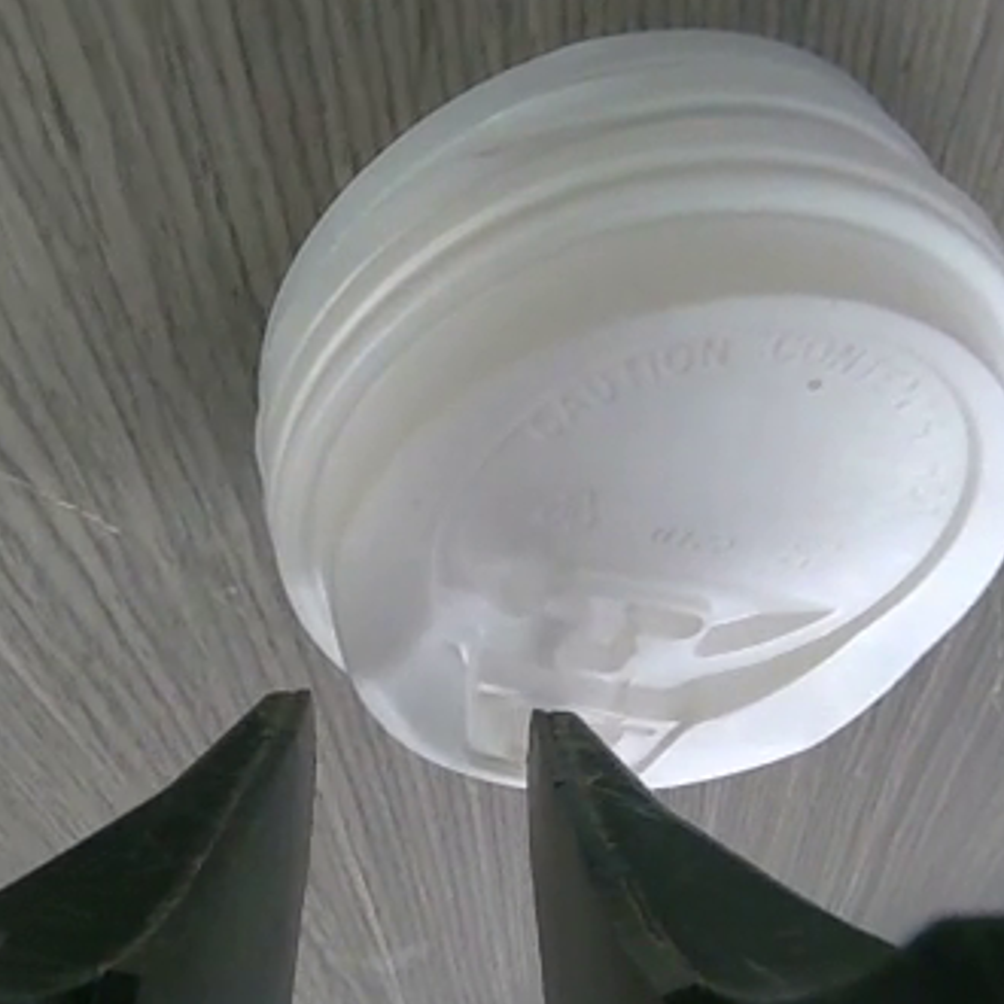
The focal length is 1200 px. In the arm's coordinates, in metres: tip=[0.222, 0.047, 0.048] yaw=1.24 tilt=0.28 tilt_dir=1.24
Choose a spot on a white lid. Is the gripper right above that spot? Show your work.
White lid: at (652, 366)
Where the gripper would land: (414, 723)
Offset right in the image ≈ 0.023 m
Offset up in the image ≈ 0.054 m
Image right, in the arm's axes = (cos(yaw), sin(yaw)) = (cos(1.24), sin(1.24)) = (0.325, 0.946)
Image up, in the arm's axes = (-sin(yaw), cos(yaw)) = (-0.946, 0.325)
Move = offset right × image right + offset up × image up = 0.023 × (0.325, 0.946) + 0.054 × (-0.946, 0.325) = (-0.044, 0.039) m
New position = tip + move = (0.222, 0.047) + (-0.044, 0.039) = (0.178, 0.086) m
Length of the move = √((-0.044)² + 0.039²) = 0.059 m
Lined up (within 0.02 m)? 0.059 ≥ 0.02, so no
